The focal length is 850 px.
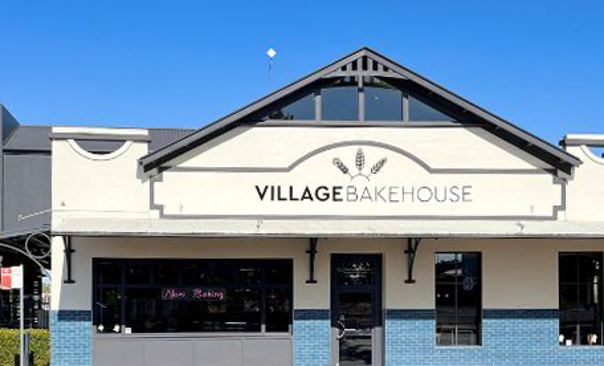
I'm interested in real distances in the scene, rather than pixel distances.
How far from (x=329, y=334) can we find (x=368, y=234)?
2.87 m

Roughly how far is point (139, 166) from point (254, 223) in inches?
115

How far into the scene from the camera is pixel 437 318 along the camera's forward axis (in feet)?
64.8

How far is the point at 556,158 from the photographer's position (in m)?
20.0

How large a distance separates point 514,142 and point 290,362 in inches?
284

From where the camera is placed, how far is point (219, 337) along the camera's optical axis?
750 inches

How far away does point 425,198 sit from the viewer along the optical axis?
19799 millimetres

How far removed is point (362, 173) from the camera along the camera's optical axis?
64.7ft

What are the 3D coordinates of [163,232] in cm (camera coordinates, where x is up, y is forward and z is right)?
(-102, 1748, -286)

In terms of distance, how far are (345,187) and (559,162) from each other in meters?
4.97

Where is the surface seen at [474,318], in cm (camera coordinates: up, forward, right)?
(-313, 1992, 398)

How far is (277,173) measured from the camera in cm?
1950

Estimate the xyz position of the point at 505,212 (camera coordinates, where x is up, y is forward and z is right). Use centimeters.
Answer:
(-69, 1997, 466)

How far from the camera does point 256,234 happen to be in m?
17.8

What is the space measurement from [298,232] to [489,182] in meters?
4.97

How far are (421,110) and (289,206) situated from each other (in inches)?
151

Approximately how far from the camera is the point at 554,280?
65.6 ft

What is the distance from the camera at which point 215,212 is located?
19.3 meters
